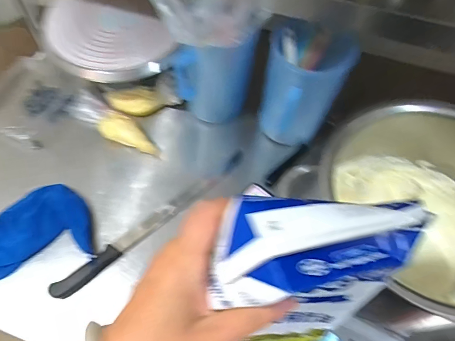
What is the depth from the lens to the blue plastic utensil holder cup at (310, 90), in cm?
61.3
